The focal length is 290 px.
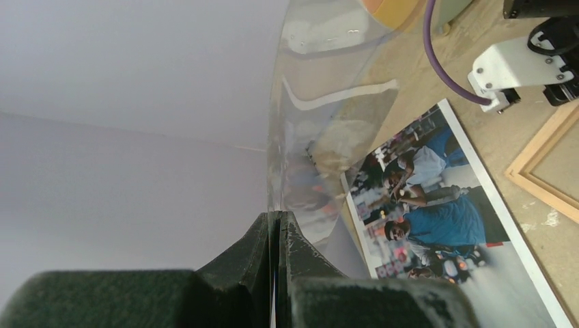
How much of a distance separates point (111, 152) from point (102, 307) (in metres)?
0.65

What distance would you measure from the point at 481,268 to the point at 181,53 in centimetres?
62.9

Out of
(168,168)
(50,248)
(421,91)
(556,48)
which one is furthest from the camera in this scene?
(168,168)

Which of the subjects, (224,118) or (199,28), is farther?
(224,118)

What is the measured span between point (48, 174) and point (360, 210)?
1.970ft

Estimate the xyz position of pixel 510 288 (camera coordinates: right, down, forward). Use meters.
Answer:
(0.307, 0.172, 0.411)

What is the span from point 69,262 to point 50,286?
507 millimetres

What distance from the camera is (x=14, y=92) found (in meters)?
0.52

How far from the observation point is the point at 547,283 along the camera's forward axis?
378 millimetres

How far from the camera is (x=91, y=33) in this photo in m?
0.48

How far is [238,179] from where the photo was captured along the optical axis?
0.69 metres

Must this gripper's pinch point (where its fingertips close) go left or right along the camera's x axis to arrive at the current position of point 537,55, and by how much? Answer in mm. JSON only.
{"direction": "right", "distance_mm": 250}

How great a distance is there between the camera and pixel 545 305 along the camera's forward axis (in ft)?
1.24

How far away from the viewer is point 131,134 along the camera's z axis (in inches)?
24.98

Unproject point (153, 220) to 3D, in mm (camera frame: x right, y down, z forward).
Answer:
(-250, 96, 522)

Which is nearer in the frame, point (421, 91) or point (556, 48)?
point (556, 48)

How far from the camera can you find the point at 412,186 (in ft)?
1.82

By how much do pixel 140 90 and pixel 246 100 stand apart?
0.22 m

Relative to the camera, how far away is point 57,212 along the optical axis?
46.1cm

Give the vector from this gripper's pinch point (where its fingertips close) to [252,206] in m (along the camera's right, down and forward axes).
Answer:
(-0.084, 0.062, 0.501)

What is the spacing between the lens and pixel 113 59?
0.52 meters

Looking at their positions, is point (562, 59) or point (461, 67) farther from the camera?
point (461, 67)

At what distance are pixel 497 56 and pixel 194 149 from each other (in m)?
0.59

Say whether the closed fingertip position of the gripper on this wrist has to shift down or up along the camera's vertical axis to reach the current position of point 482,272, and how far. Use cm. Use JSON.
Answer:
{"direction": "down", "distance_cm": 13.7}

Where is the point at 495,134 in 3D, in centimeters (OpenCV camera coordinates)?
(31.0, -5.0, 44.7)

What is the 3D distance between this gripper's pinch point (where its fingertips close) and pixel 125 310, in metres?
0.12

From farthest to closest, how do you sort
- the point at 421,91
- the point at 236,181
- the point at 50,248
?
1. the point at 236,181
2. the point at 421,91
3. the point at 50,248
